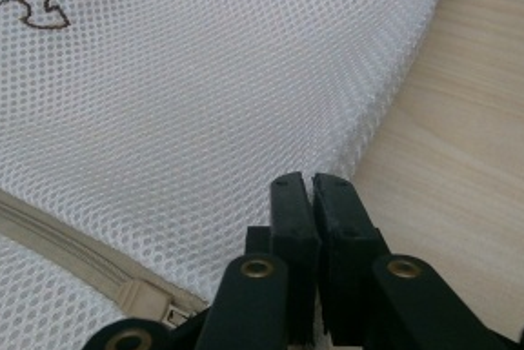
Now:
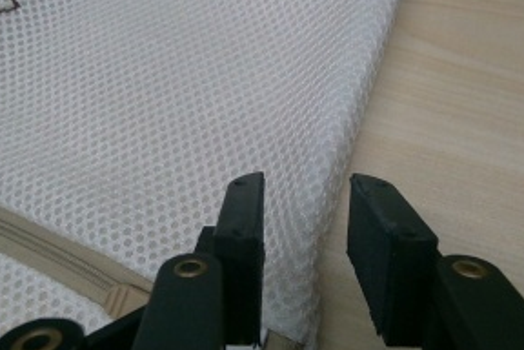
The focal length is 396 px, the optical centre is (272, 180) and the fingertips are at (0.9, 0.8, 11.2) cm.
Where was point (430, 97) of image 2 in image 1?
[428, 192]
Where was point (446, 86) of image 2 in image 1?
[444, 182]
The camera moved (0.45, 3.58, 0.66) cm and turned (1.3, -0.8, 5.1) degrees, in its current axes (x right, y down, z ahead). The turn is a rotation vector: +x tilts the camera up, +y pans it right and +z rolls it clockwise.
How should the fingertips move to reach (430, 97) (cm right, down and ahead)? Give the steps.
Same point in image 1: (428, 192)
Lens distortion: small
With the camera's turn undone = (428, 192) rotated by (-1.3, 0.8, -5.1) degrees = (435, 187)
Shift in y = 187 - 97 = 90 px
Pixels from centre = 187 - 180 = 7 px
Depth = (focal length × move down - pixels from centre × move ahead) / shift = (396 × 3.58 - 7 × 0.66) / 90 = (1417.68 - 4.62) / 90 = 1413.06 / 90 = 15.7 cm
Right of the camera = (x - centre x) × depth / focal length = (430 - 272) × 15.7 / 396 = 6.3 cm
Down from the camera = (y - centre y) × depth / focal length = (97 - 180) × 15.7 / 396 = -3.3 cm
Offset = (right, down, depth) - fingertips = (6.3, -3.3, 15.7) - (0.9, 0.8, 11.2) = (5.4, -4.1, 4.5) cm
Between the fingers? no
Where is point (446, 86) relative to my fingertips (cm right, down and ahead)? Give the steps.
Same point in image 1: (444, 182)
Lens distortion: small
With the camera's turn undone = (444, 182) rotated by (-1.3, 0.8, -5.1) degrees = (450, 175)
Shift in y = 175 - 86 = 89 px
Pixels from centre = 175 - 180 = -5 px
Depth = (focal length × move down - pixels from centre × move ahead) / shift = (396 × 3.58 - (-5) × 0.66) / 89 = (1417.68 - (-3.3)) / 89 = 1420.98 / 89 = 16.0 cm
Right of the camera = (x - centre x) × depth / focal length = (446 - 272) × 16.0 / 396 = 7.0 cm
Down from the camera = (y - centre y) × depth / focal length = (86 - 180) × 16.0 / 396 = -3.8 cm
Offset = (right, down, depth) - fingertips = (7.0, -3.8, 16.0) - (0.9, 0.8, 11.2) = (6.1, -4.6, 4.8) cm
Between the fingers? no
